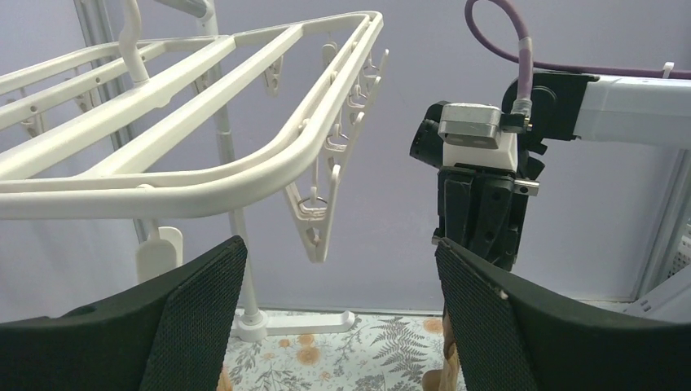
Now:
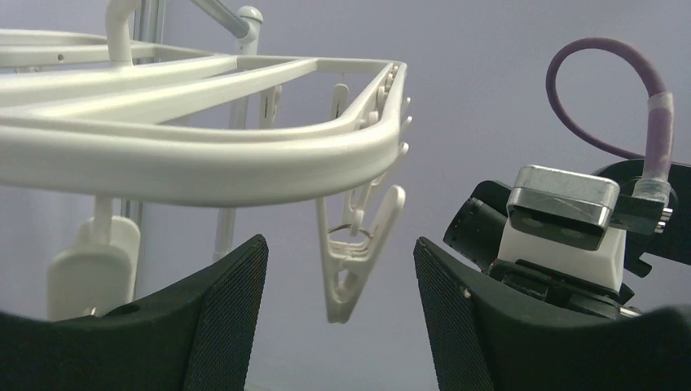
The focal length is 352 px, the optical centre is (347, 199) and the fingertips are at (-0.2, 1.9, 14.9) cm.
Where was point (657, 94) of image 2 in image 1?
[522, 39]
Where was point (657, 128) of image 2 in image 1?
[524, 63]
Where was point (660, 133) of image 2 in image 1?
[525, 67]
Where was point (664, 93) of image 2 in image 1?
[527, 37]
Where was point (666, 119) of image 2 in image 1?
[528, 56]
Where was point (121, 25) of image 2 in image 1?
[132, 52]
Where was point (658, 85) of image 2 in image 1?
[523, 31]
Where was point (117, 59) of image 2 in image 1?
[138, 80]
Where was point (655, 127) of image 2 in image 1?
[523, 62]
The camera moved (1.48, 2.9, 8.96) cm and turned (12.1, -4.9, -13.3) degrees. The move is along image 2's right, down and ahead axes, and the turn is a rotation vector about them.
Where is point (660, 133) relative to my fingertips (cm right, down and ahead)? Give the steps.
Match in image 1: (525, 67)
Lens distortion: small
With the camera's turn undone = (525, 67) rotated by (-12.1, 4.9, 13.3) degrees = (573, 189)
Parallax in x = 573 − 660 = -87 px
Pixels from centre = 573 − 347 = 226 px
Depth = (focal length × move right − pixels from centre × move ahead) ÷ parallax = (352 × 1.48 − 226 × 8.96) ÷ (-87) = (520.96 − 2024.96) ÷ (-87) = -1504 ÷ (-87) = 17.3 cm
Right of the camera ≈ 15.7 cm
Down from the camera ≈ -3.2 cm
From the fingertips = (right, down, depth) − fingertips = (15.7, -3.2, 17.3) − (-0.2, 1.9, 14.9) = (15.9, -5.1, 2.4) cm
Between the fingers? no
